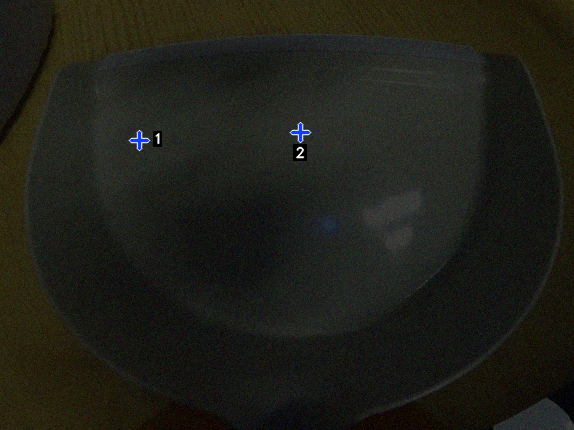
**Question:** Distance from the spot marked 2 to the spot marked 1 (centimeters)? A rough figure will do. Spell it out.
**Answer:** seven centimetres

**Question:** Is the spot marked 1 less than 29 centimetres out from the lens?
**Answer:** yes

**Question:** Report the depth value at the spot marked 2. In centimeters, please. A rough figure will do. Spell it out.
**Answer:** fourteen centimetres

